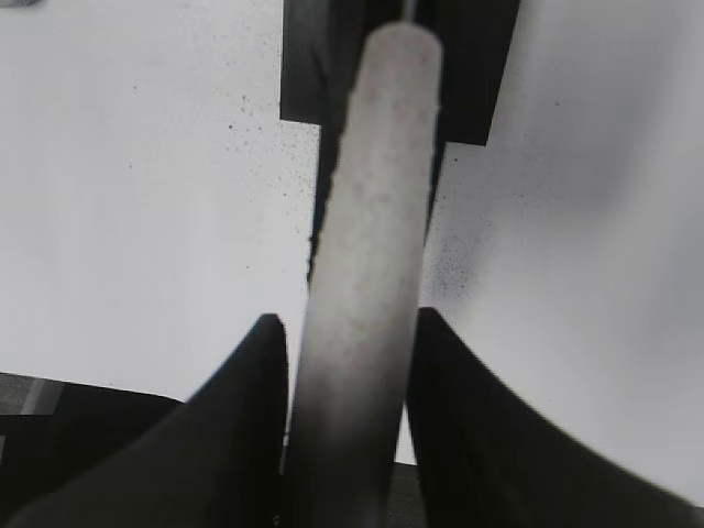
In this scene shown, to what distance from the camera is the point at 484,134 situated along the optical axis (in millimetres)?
203

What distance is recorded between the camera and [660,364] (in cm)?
25.1

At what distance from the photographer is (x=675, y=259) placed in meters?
0.224

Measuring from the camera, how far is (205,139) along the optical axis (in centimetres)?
21.7

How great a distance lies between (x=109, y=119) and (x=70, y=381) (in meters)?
0.155

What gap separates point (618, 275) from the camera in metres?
0.231

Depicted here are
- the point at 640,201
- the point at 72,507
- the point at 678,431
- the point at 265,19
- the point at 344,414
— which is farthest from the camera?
the point at 678,431

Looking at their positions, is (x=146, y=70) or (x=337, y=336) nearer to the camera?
(x=337, y=336)

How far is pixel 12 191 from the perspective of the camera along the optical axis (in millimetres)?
237

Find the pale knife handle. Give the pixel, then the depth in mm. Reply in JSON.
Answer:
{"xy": [370, 219], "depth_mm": 92}

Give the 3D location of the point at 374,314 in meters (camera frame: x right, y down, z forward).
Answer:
(0.003, 0.012, 0.089)

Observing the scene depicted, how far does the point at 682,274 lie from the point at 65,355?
295mm

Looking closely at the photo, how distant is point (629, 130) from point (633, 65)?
0.024 metres

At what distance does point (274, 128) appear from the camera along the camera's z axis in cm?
21.2

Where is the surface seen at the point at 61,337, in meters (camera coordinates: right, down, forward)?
(-0.149, 0.047, 0.276)

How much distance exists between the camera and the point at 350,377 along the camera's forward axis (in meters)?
0.087

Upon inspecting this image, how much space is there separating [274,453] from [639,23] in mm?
178

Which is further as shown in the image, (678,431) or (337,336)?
(678,431)
